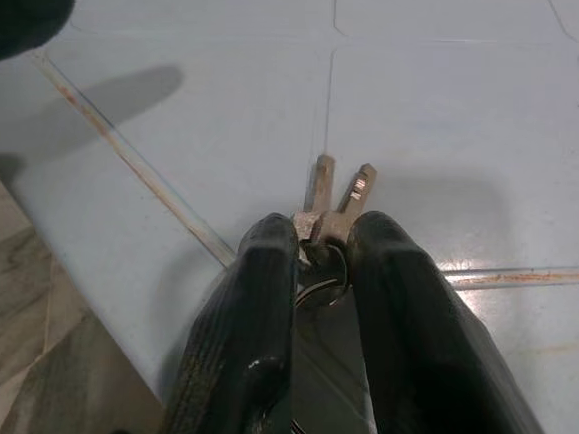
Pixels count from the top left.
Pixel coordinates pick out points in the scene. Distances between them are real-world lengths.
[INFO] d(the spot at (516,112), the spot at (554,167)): 1 inch
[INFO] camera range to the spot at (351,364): 4 inches
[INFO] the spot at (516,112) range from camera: 6 inches
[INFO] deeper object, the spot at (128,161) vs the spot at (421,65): the spot at (421,65)
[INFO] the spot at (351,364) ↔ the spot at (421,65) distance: 5 inches
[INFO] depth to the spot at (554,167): 5 inches
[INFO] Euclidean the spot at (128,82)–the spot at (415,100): 4 inches
